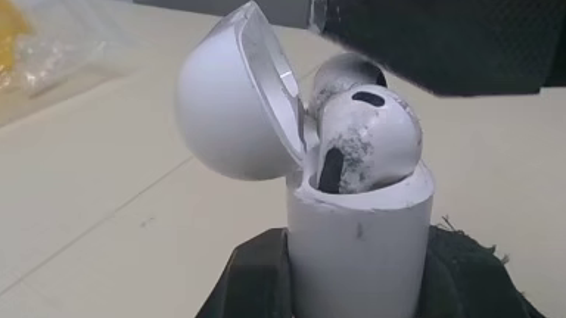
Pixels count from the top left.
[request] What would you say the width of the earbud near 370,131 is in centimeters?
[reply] 1.4 cm
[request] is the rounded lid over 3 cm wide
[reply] No
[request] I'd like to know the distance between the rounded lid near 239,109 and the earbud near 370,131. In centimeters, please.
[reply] 1.7 cm
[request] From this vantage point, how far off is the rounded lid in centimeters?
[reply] 7.2 cm
